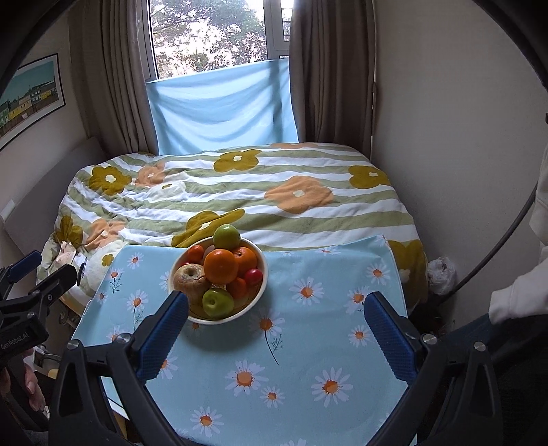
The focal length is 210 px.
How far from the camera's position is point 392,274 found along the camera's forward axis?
1.225 ft

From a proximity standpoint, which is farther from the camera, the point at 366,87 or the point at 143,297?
the point at 366,87

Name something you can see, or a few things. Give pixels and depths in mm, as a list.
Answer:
- bed [239, 191]: 930 mm
- light blue cloth [308, 360]: 288 mm

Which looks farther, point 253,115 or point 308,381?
point 253,115

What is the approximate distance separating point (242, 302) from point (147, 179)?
45.31 inches

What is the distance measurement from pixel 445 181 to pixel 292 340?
0.837 meters

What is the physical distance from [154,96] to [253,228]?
4.566 ft

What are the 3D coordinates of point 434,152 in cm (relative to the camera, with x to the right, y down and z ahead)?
(69.1, -35.5, 66.0)

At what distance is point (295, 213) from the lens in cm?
79.8

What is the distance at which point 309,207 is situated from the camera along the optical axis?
0.817 m

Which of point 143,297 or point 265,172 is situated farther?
point 265,172

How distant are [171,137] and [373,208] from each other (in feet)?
5.078

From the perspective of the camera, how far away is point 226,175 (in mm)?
1033

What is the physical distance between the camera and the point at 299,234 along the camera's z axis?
0.736m

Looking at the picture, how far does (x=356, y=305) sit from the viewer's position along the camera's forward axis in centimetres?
34.7

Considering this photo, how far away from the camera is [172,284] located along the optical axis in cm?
36.6

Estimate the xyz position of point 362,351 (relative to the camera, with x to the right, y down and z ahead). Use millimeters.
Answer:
(145, 191, 285)

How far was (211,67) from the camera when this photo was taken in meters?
1.106
